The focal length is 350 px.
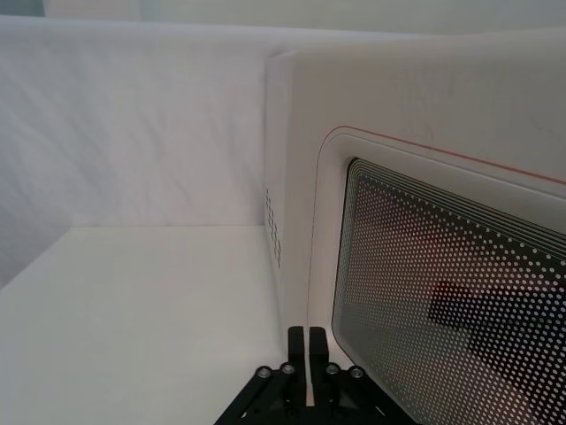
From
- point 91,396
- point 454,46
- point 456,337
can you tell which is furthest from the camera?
point 91,396

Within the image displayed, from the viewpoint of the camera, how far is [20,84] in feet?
1.52

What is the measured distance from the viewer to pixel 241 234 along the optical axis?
0.55 metres

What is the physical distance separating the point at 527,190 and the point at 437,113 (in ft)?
0.14

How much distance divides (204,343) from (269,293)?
10.1 cm

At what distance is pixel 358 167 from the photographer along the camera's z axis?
190 mm

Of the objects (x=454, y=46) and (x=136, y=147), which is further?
(x=136, y=147)

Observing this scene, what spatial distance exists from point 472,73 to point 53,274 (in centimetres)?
47.9

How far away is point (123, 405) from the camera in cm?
26.9

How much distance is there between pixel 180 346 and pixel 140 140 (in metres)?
0.32

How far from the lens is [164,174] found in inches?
21.11

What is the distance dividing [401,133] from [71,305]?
0.38m

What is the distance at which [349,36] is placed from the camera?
19.22 inches

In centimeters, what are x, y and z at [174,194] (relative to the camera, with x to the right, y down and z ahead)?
(-17.5, -2.9, 55.0)

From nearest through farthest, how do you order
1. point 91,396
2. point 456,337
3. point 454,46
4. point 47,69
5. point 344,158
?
point 454,46
point 456,337
point 344,158
point 91,396
point 47,69

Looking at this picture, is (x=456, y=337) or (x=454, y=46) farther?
(x=456, y=337)

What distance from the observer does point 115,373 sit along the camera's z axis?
0.29m

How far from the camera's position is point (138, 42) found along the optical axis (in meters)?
0.46

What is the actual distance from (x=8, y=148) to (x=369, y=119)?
1.799 feet

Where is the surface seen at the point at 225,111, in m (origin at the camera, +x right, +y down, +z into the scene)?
(-0.087, -0.147, 0.506)

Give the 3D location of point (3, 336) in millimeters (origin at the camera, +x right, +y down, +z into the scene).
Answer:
(-265, 117, 327)

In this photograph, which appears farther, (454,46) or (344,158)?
(344,158)

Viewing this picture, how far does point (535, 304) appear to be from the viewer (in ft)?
0.38
